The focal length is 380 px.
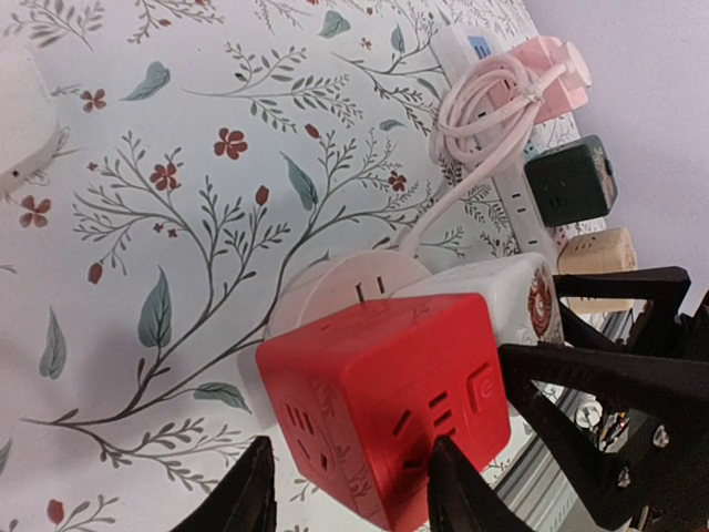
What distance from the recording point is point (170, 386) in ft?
0.443

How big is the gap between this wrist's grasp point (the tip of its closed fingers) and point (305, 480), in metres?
0.092

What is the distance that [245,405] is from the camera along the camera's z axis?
0.153 metres

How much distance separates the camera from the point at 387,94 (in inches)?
9.24

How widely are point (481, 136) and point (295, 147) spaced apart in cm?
13.4

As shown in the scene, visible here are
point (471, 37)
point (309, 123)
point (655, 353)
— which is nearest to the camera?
point (655, 353)

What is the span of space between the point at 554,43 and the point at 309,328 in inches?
10.24

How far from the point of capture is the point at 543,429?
11.0cm

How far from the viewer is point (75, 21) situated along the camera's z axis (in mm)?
122

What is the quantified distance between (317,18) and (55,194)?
0.186m

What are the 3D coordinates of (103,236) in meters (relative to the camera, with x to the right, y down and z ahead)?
(-0.098, -0.010, 0.128)

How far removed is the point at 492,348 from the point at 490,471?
0.201 metres

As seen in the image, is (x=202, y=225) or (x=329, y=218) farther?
(x=329, y=218)

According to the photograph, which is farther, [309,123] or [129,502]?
[309,123]

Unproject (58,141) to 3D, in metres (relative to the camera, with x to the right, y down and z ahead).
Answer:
(-0.120, -0.049, 0.118)

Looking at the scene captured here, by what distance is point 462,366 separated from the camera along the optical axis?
10.4cm

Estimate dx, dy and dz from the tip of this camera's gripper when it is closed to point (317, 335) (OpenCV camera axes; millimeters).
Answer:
(-11, -28, 30)

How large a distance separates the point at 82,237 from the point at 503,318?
0.529 feet

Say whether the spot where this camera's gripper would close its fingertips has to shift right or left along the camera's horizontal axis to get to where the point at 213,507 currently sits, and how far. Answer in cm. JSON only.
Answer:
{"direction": "left", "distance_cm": 2.7}

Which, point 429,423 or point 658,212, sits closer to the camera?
point 429,423

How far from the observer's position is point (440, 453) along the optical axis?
0.274 ft

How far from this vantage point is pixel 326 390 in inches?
3.55

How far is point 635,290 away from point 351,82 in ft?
0.641

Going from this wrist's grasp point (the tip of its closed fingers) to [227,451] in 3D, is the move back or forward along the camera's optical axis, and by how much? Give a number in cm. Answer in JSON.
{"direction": "forward", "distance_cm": 5.1}

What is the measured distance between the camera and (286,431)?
12.8 cm

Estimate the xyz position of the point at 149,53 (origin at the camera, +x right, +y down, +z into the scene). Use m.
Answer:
(-0.096, -0.099, 0.144)

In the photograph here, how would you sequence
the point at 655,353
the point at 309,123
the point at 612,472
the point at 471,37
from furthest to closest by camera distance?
the point at 471,37
the point at 309,123
the point at 655,353
the point at 612,472
